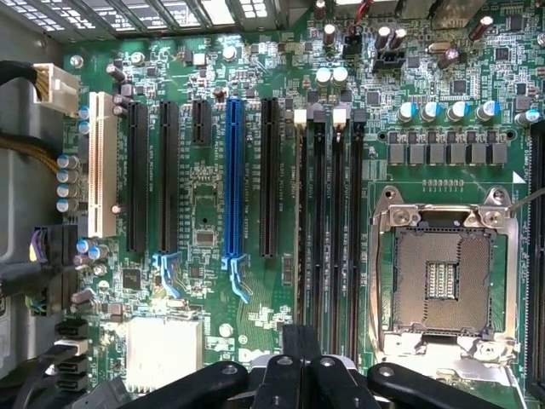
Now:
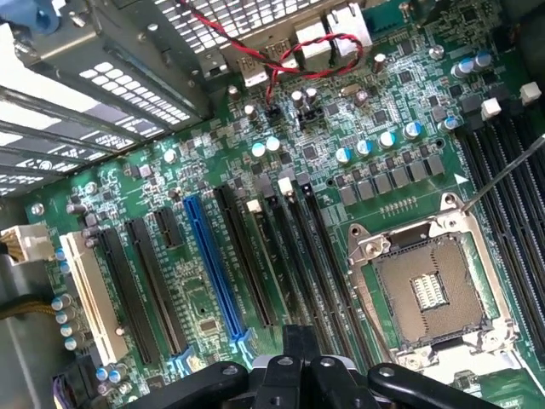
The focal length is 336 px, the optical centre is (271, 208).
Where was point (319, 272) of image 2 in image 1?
[338, 222]
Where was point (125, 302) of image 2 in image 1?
[132, 182]
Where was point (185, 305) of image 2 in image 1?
[189, 209]
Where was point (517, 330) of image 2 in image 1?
[517, 349]
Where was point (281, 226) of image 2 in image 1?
[317, 162]
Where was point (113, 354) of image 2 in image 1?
[101, 229]
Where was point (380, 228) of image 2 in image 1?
[415, 200]
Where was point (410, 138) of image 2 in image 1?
[483, 118]
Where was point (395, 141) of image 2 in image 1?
[467, 115]
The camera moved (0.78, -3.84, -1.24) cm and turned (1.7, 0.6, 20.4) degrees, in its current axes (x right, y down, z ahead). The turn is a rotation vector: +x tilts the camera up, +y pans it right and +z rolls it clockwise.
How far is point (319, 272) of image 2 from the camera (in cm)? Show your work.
Match in image 1: (338, 222)
Lens distortion: small
Corrected for the turn = (338, 222) rotated by (-1.7, -0.6, -20.4) degrees = (337, 208)
Shift in y = 208 - 272 = -64 px
Pixels from centre = 208 - 208 = 0 px
Depth = (focal length × move down - pixels from centre × move ahead) / shift = (336 × (-3.84) - 0 × (-1.24)) / (-64) = (-1290.24 - 0) / (-64) = -1290.24 / (-64) = 20.2 cm
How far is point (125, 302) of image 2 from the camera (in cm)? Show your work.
Match in image 1: (132, 182)
Lens distortion: small
Corrected for the turn = (132, 182) rotated by (-1.7, -0.6, -20.4) degrees = (129, 243)
Shift in y = 243 - 302 = -59 px
Pixels from centre = 243 - 208 = 35 px
Depth = (focal length × move down - pixels from centre × move ahead) / shift = (336 × (-3.84) - 35 × (-1.24)) / (-59) = (-1290.24 - (-43.4)) / (-59) = -1246.84 / (-59) = 21.1 cm
